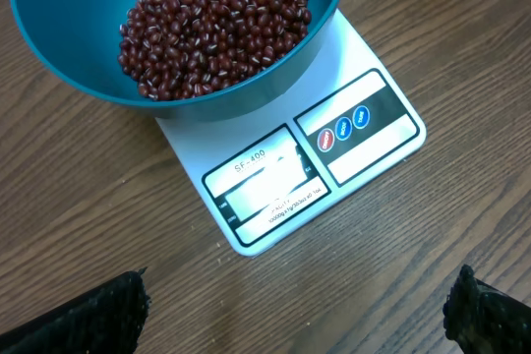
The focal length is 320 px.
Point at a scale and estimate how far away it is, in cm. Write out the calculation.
Location: (276, 161)
Edge pixels: (198, 193), (388, 74)
Span in the image = √((388 − 198)² + (193 − 74)²) = 224 px
Physical span ≈ 15.2 cm
Depth = focal length × physical span / span in the image = 320 × 15.2 / 224 = 21.7 cm
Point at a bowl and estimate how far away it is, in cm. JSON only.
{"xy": [69, 29], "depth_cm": 17.4}
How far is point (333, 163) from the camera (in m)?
0.212
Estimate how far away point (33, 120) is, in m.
0.250
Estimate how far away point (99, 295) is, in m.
0.076
